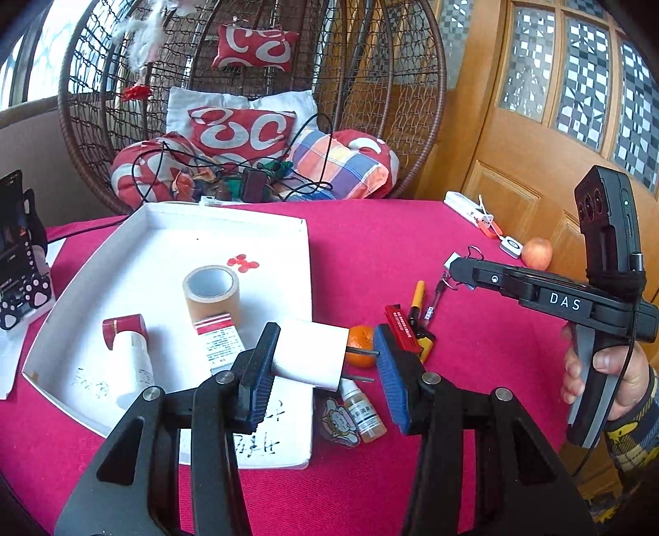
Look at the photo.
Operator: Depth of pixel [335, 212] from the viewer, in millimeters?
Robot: 475 mm, roughly.
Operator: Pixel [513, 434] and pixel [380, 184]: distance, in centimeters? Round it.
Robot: They're about 54 cm apart.
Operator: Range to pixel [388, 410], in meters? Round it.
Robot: I'd estimate 0.19 m.
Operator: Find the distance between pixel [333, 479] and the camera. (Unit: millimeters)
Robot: Its depth is about 138 mm.
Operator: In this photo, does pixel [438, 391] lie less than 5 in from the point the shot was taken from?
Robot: Yes.
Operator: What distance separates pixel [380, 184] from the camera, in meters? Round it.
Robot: 0.53 m.
